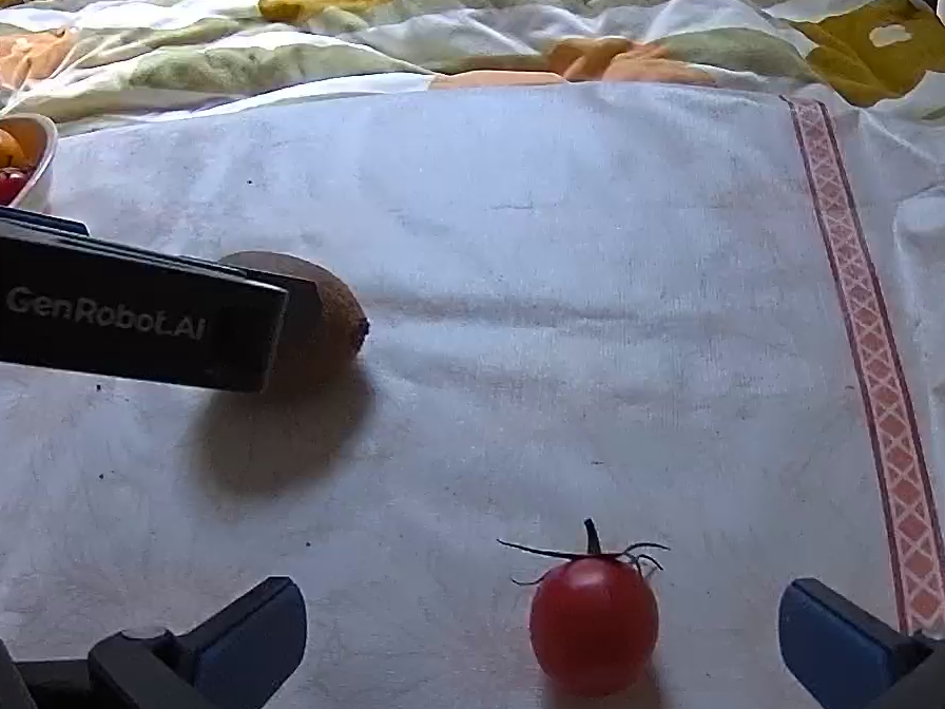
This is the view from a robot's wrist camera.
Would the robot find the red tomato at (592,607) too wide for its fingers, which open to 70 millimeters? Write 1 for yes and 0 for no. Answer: 0
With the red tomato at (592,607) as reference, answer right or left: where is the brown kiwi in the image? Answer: left
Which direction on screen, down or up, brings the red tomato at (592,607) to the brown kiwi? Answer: up
